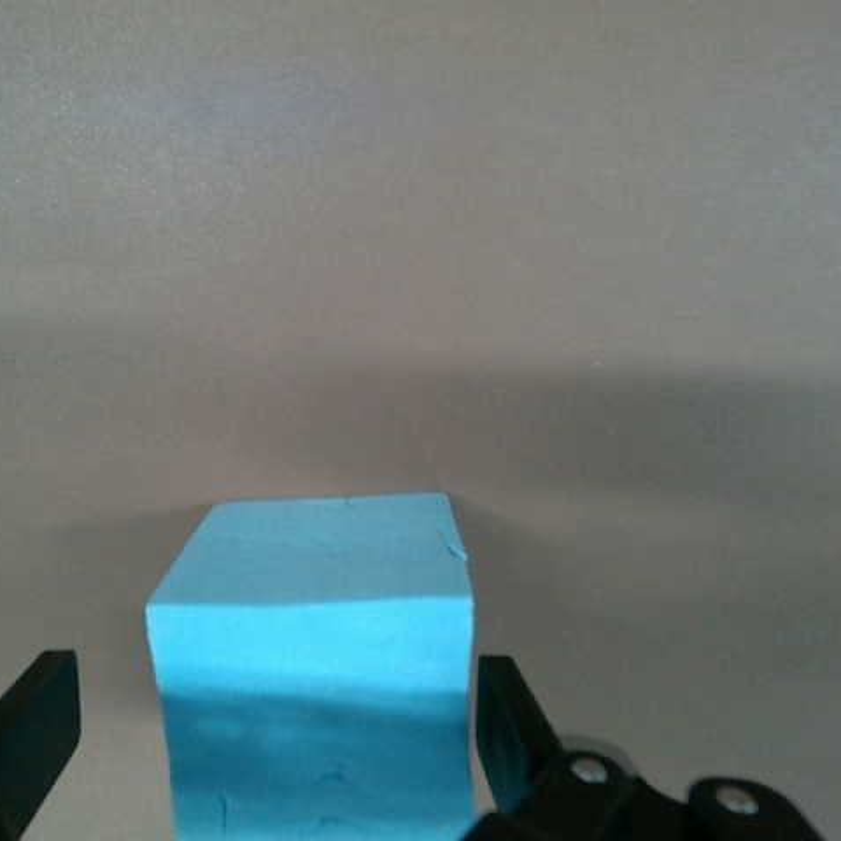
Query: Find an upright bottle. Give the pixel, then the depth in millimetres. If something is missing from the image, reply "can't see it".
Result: can't see it
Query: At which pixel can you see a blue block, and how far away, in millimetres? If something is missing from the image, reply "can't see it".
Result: (x=316, y=675), 126 millimeters
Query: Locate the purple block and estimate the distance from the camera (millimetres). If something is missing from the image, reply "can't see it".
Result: can't see it
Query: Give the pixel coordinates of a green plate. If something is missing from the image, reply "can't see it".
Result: can't see it
